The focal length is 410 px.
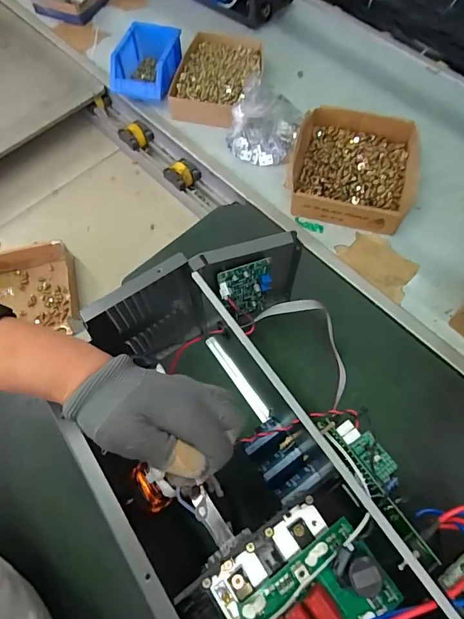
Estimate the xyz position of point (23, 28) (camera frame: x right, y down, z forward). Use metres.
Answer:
(-0.491, -0.661, 0.963)

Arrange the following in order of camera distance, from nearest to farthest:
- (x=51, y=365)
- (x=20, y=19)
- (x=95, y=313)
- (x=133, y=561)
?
1. (x=51, y=365)
2. (x=133, y=561)
3. (x=95, y=313)
4. (x=20, y=19)

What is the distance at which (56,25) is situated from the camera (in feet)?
3.086

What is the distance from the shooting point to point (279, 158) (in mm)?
751

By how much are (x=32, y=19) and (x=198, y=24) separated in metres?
0.393

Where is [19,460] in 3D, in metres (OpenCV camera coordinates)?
(-0.296, 0.211, 0.569)

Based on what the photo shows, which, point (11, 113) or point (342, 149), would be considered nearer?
point (342, 149)

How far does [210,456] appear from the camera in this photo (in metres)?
0.295

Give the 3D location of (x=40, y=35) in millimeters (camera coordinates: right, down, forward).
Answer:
(-443, -636, 947)

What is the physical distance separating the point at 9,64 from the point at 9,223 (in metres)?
0.415

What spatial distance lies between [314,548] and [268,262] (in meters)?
0.284

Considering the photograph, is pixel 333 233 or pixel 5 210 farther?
pixel 5 210

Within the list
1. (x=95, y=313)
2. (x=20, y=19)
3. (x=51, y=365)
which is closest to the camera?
(x=51, y=365)

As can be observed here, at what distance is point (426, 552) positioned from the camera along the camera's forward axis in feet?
1.113

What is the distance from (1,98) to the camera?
91.7 centimetres

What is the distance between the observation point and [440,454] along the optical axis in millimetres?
564

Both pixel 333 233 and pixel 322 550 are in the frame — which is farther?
pixel 333 233

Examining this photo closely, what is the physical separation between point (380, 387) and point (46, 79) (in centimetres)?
95.2

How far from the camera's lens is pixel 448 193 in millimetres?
741

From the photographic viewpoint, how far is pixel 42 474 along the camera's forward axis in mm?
568

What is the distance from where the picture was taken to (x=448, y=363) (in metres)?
0.581

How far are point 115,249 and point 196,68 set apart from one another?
0.407 m

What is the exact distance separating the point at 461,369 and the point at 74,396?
523 millimetres
